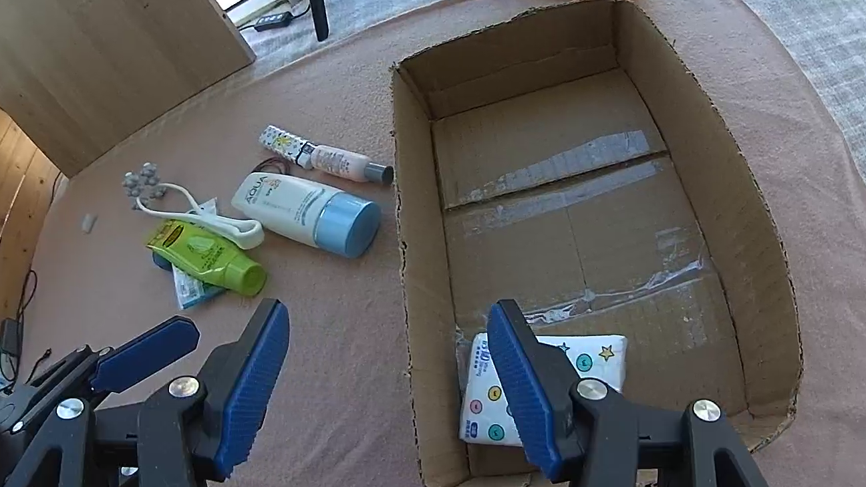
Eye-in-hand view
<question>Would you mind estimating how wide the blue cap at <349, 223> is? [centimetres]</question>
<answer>3.9 centimetres</answer>
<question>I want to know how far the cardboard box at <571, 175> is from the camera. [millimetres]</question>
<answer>238 millimetres</answer>
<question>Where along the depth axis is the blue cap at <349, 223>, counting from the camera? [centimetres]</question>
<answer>26.9 centimetres</answer>
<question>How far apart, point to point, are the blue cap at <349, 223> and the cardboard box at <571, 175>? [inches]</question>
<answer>5.8 inches</answer>
